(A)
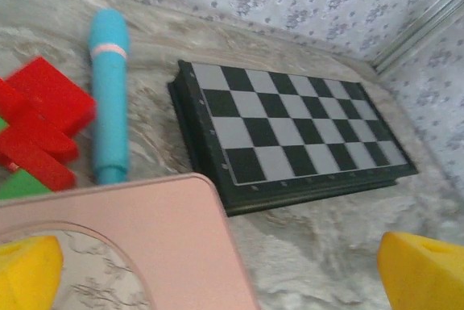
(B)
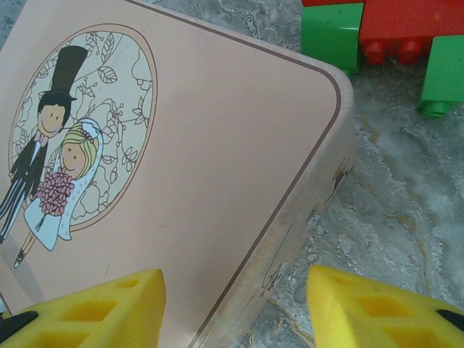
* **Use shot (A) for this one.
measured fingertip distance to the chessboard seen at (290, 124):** 32 cm
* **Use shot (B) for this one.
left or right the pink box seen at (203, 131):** left
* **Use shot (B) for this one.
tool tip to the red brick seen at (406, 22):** 14 cm
